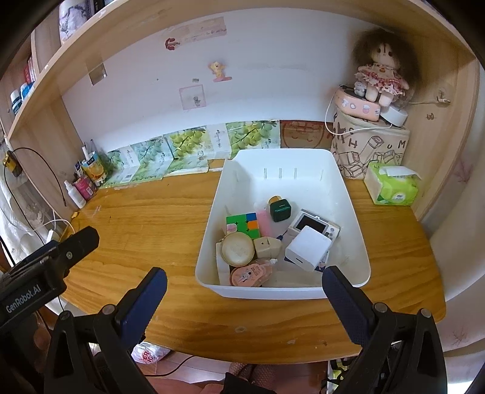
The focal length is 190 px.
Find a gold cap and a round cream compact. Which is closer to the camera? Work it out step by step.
Gold cap: pixel (274, 199), depth ≈ 37.9 cm
Round cream compact: pixel (237, 249), depth ≈ 27.6 cm
Depths: 27.6 < 37.9
Closer to the camera: round cream compact
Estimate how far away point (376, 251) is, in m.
0.305
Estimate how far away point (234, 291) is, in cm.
23.5
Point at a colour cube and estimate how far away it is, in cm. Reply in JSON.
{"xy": [244, 223], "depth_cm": 32.1}
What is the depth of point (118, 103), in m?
0.429
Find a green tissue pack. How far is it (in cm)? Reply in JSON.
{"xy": [393, 185], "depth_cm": 32.6}
